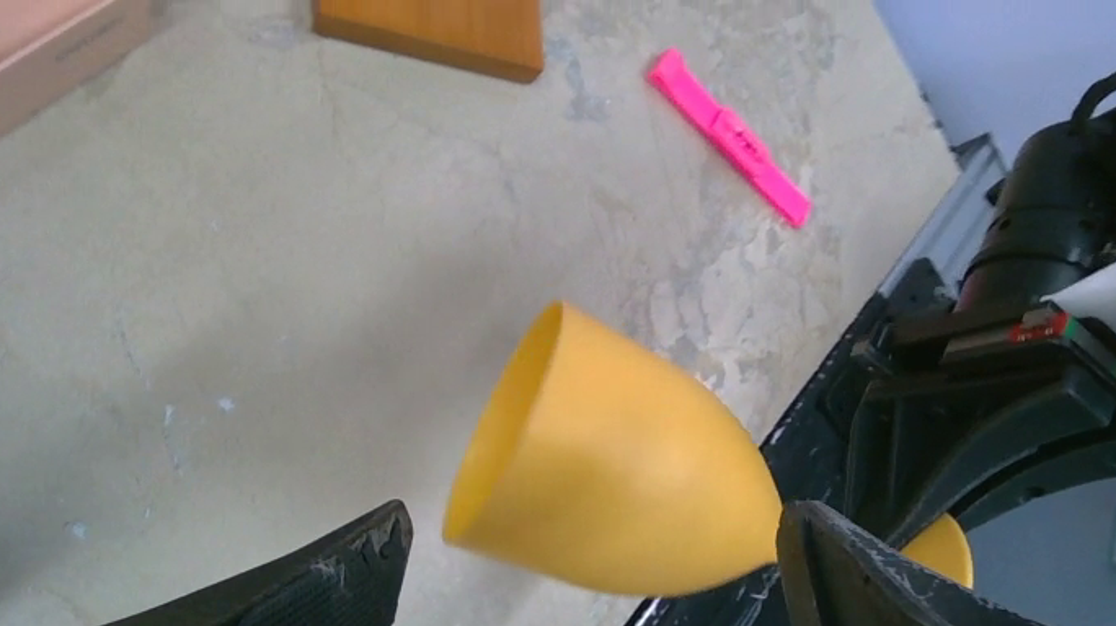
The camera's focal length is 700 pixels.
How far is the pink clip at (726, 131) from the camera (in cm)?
51.8
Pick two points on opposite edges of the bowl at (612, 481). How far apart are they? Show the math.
Physical size ≈ 7.2 cm
Edge pixels: (586, 588), (679, 367)
Size in pixels = √((679 - 586)² + (588 - 367)²) = 240 px
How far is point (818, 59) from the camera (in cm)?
57.7
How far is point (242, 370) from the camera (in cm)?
31.4
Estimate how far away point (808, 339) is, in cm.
53.1
